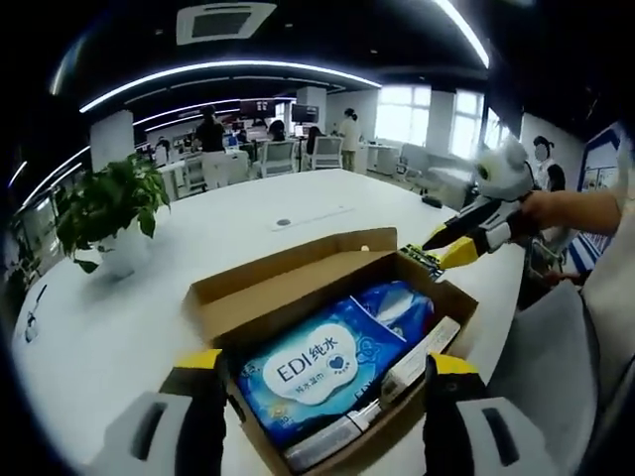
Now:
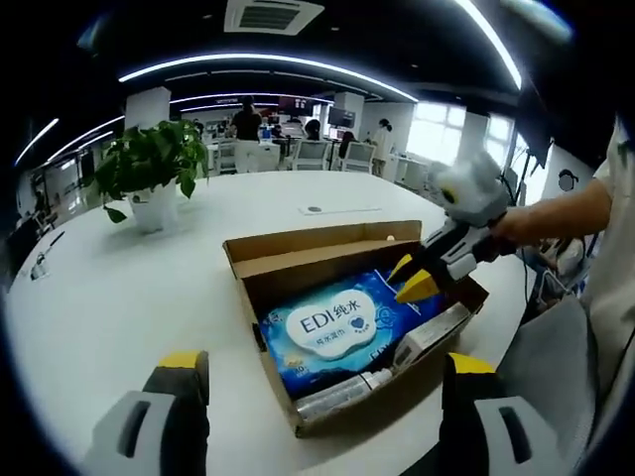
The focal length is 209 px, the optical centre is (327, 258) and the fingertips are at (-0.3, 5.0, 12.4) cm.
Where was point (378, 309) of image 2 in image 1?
[359, 340]
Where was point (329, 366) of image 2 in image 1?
[314, 413]
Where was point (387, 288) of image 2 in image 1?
[365, 314]
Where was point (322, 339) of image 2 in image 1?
[302, 386]
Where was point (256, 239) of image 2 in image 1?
[223, 276]
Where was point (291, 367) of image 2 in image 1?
[276, 418]
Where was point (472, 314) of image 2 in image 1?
[462, 329]
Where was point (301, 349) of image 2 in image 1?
[282, 399]
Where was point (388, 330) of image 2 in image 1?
[371, 365]
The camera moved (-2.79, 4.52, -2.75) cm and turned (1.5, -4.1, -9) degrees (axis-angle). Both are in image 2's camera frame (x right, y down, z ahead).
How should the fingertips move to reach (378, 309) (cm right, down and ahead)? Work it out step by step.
Same point in image 1: (359, 340)
Lens distortion: too large to triangulate
Depth ≈ 24.8 cm
Right of the camera ≈ 6.4 cm
Down from the camera ≈ 6.2 cm
From the fingertips = (right, down, depth) - fingertips = (6.4, 6.2, 24.8) - (-0.3, 5.0, 12.4) = (6.7, 1.2, 12.4) cm
Is that point where the fingertips would close? no
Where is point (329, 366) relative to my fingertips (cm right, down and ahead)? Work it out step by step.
Same point in image 1: (314, 413)
Lens distortion: too large to triangulate
Depth ≈ 19.0 cm
Right of the camera ≈ 0.3 cm
Down from the camera ≈ 10.7 cm
From the fingertips = (right, down, depth) - fingertips = (0.3, 10.7, 19.0) - (-0.3, 5.0, 12.4) = (0.6, 5.7, 6.6) cm
Is that point where the fingertips would close? no
